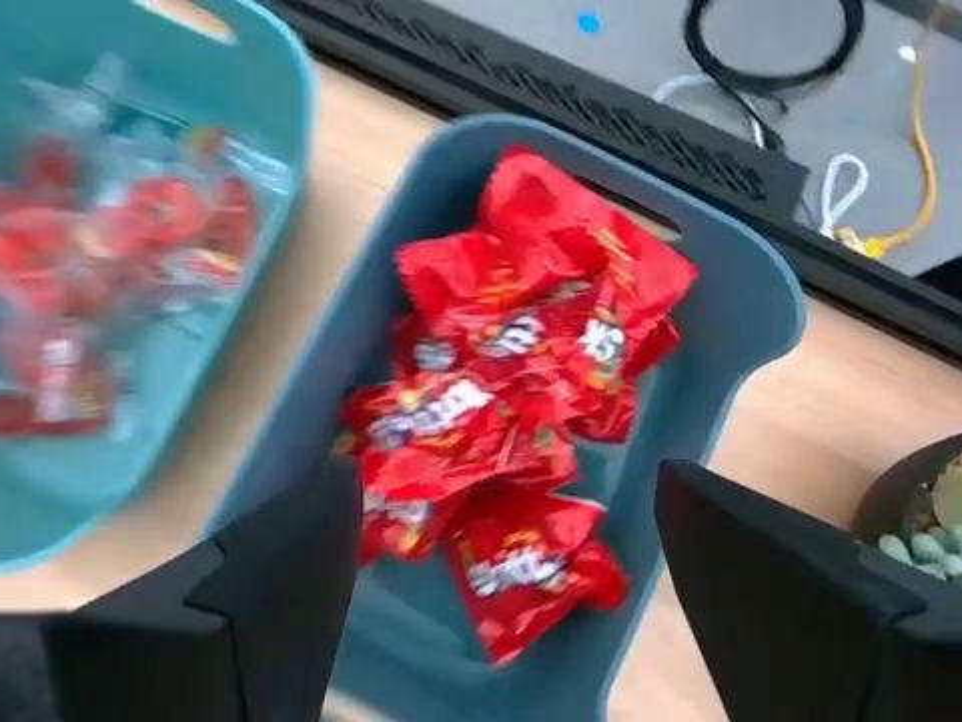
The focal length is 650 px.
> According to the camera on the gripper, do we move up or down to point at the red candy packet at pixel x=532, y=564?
Down.
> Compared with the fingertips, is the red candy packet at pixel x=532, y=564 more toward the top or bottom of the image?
Bottom.
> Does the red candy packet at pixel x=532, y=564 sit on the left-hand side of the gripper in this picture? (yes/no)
No.
